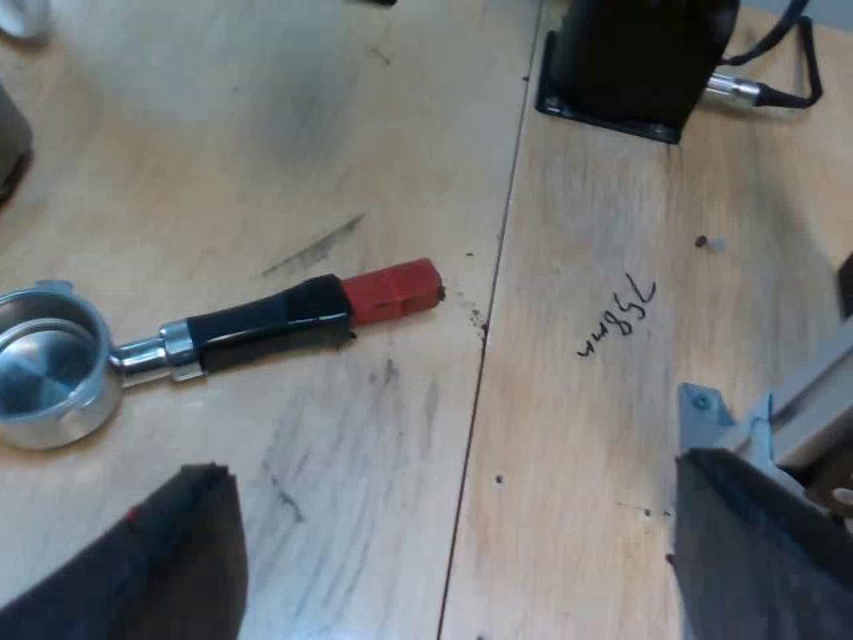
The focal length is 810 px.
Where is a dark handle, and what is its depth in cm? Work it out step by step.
Position in the image: (309, 314)
Opposite edges: (195, 349), (349, 305)
Span in the image = √((349 - 195)² + (349 - 305)²) = 160 px
Physical span ≈ 7.0 cm
Distance = focal length × physical span / span in the image = 810 × 7.0 / 160 = 35.4 cm
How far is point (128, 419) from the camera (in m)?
0.350
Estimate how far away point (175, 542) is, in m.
0.095
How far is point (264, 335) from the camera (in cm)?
35.8
